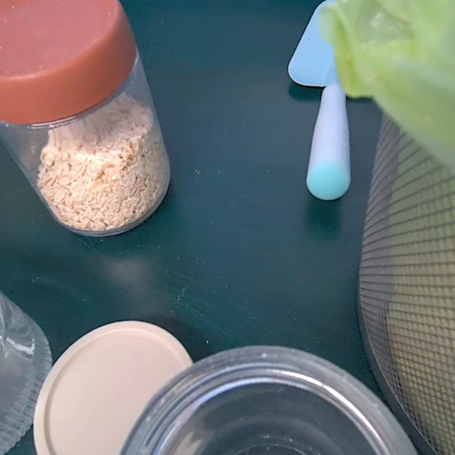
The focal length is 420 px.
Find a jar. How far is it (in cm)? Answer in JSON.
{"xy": [49, 65], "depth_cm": 18.1}
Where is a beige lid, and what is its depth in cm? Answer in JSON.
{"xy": [102, 384], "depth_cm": 20.8}
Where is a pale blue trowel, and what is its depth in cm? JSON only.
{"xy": [312, 62], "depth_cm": 33.6}
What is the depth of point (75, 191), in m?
0.232
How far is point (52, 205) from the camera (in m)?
0.246
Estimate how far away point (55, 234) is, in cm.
28.0
